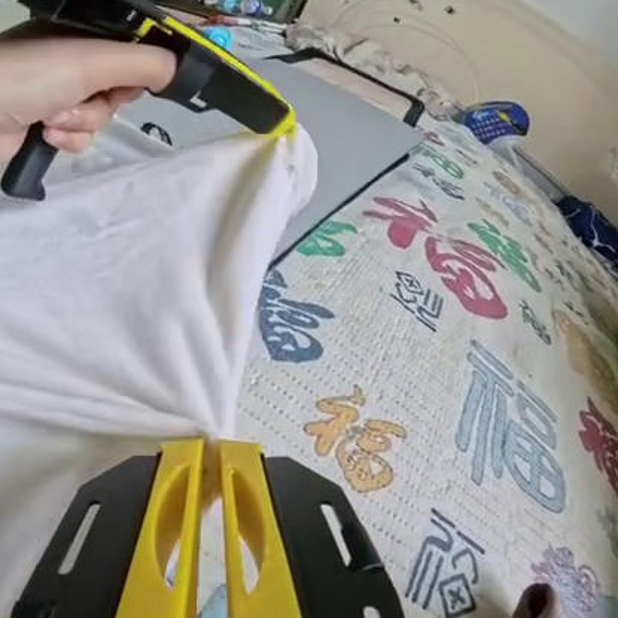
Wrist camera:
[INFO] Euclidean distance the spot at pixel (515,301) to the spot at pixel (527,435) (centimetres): 28
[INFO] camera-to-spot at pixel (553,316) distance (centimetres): 71
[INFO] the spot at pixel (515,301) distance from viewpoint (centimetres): 64
